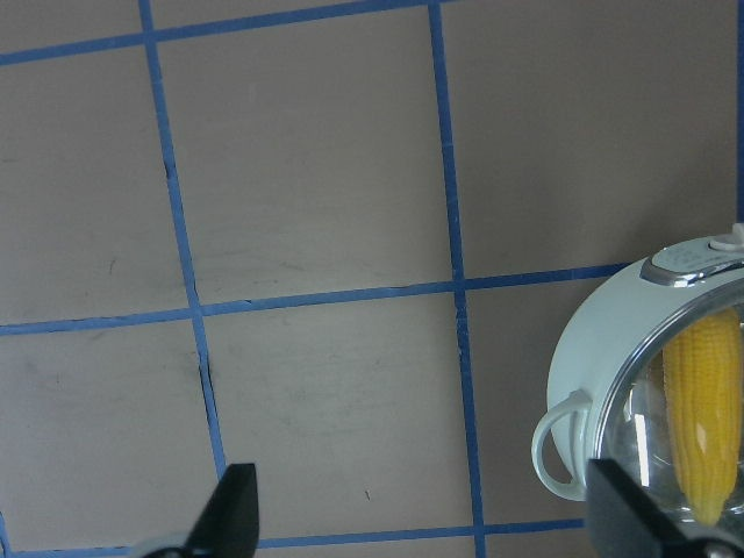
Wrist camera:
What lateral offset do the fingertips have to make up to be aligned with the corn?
Probably 21.7 centimetres right.
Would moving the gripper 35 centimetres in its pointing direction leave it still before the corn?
No
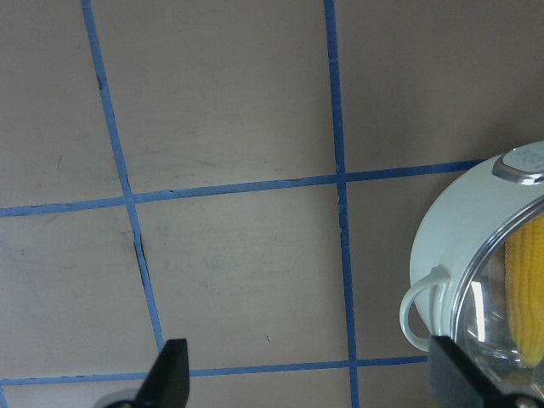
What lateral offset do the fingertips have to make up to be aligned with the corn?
Probably 21.1 centimetres right.
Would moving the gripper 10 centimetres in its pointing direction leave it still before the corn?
Yes
